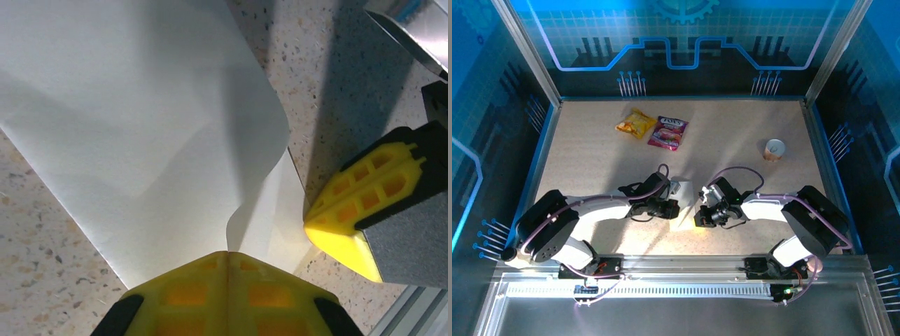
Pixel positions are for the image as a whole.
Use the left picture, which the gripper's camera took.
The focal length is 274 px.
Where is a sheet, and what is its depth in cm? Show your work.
Pixel: (141, 119)
Edge pixels: (13, 143), (287, 143)
Size in the image = 287 − 13 = 274 px
True size ≈ 11.2 cm
Distance = focal length × true size ÷ size in the image = 274 × 11.2 ÷ 274 = 11.2 cm
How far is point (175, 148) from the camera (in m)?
0.110
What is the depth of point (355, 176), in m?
0.136
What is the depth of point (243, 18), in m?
0.120
